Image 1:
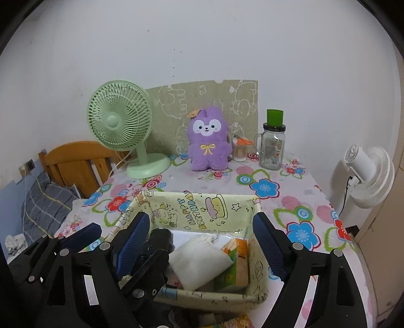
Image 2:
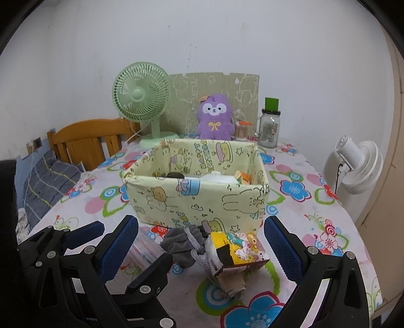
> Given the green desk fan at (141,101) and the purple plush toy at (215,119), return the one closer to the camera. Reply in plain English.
Between the green desk fan at (141,101) and the purple plush toy at (215,119), the one that comes first in depth is the green desk fan.
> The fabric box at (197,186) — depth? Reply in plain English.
In camera coordinates, the fabric box at (197,186) has a depth of 17.6 centimetres.
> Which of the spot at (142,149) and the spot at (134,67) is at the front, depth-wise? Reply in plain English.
Between the spot at (142,149) and the spot at (134,67), the lens is nearest to the spot at (134,67).
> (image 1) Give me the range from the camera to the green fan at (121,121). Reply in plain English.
The green fan at (121,121) appears at a camera distance of 35.6 centimetres.
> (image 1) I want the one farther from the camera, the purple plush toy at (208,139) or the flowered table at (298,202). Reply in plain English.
Comparing the purple plush toy at (208,139) with the flowered table at (298,202), the object at greater depth is the purple plush toy.
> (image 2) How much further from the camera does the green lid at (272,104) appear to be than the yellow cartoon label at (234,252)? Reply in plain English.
Relative to the camera, the green lid at (272,104) is deeper than the yellow cartoon label at (234,252) by 30.8 centimetres.
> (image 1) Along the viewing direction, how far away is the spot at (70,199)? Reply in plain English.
The camera's distance to the spot at (70,199) comes out to 68.1 centimetres.
